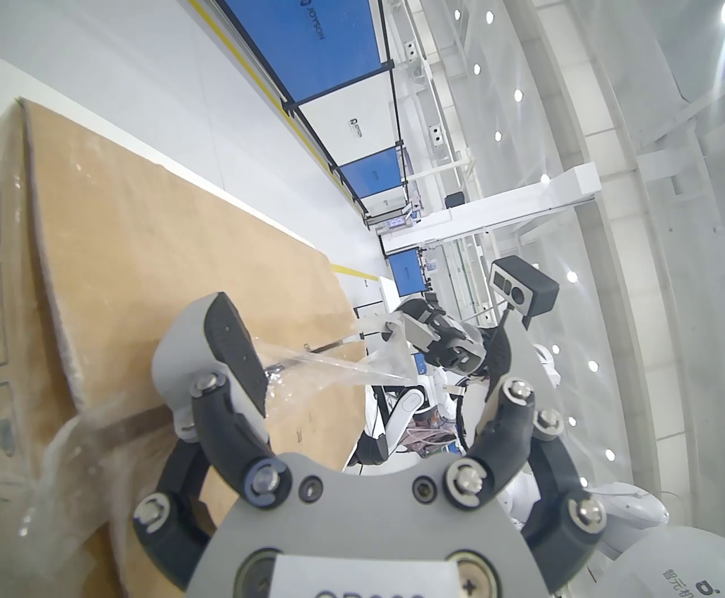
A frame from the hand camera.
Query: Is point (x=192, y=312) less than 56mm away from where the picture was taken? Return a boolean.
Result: False
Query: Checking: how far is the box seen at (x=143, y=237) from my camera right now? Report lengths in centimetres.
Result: Around 11.0cm.
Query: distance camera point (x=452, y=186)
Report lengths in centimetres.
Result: It's roughly 634.3cm from the lens.
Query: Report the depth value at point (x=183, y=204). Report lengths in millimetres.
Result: Its depth is about 140mm.
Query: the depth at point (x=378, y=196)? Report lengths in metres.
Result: That's 4.827m.
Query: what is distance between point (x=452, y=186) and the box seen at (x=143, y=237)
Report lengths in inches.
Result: Around 278.1in, point to point.
